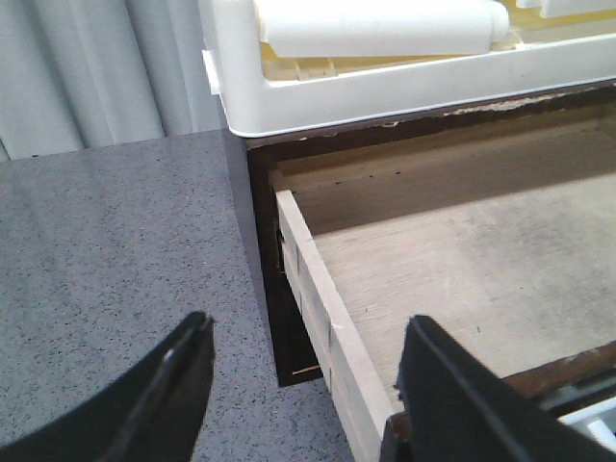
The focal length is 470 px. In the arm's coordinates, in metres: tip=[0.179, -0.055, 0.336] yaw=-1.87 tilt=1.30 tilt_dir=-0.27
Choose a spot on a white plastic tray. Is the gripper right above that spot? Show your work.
White plastic tray: at (385, 67)
Going straight down, the gripper lands: below the image
Offset right in the image ≈ 0.044 m
Offset up in the image ≈ 0.187 m
Image right, in the arm's axes = (cos(yaw), sin(yaw)) = (cos(-1.87), sin(-1.87)) = (-0.295, -0.956)
Image up, in the arm's axes = (-sin(yaw), cos(yaw)) = (0.956, -0.295)
Move = offset right × image right + offset up × image up = 0.044 × (-0.295, -0.956) + 0.187 × (0.956, -0.295) = (0.166, -0.097) m
Target = tip + move = (0.179, -0.055) + (0.166, -0.097) = (0.345, -0.152) m
Length of the move = √(0.166² + (-0.097)²) = 0.192 m
Lined up (within 0.02 m)? 0.192 ≥ 0.02, so no
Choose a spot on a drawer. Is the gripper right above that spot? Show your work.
Drawer: at (462, 260)
Going straight down, the gripper lands: below the image
Offset right in the image ≈ 0.092 m
Offset up in the image ≈ 0.153 m
Image right, in the arm's axes = (cos(yaw), sin(yaw)) = (cos(-1.87), sin(-1.87)) = (-0.295, -0.956)
Image up, in the arm's axes = (-sin(yaw), cos(yaw)) = (0.956, -0.295)
Move = offset right × image right + offset up × image up = 0.092 × (-0.295, -0.956) + 0.153 × (0.956, -0.295) = (0.119, -0.133) m
Target = tip + move = (0.179, -0.055) + (0.119, -0.133) = (0.298, -0.188) m
Length of the move = √(0.119² + (-0.133)²) = 0.178 m
Lined up (within 0.02 m)? 0.178 ≥ 0.02, so no
